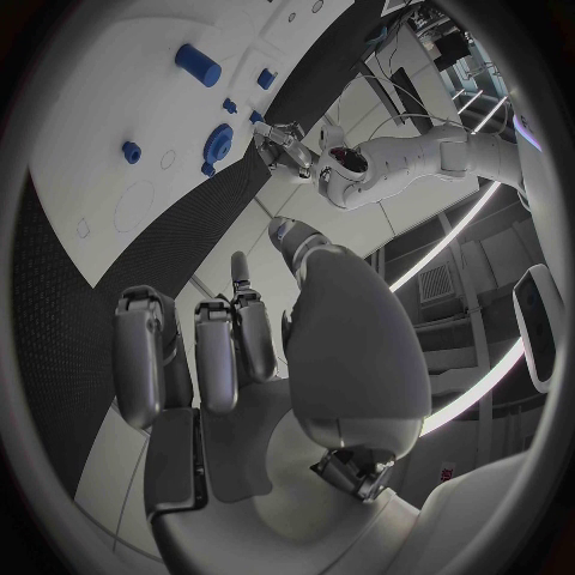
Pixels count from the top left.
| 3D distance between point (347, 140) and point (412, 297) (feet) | 7.4 |
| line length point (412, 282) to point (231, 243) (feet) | 8.8 |
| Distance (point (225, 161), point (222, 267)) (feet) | 3.2 |
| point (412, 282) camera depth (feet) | 7.1 |
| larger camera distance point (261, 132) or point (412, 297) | point (412, 297) |
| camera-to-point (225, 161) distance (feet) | 1.0 |
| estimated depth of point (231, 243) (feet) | 4.1 |
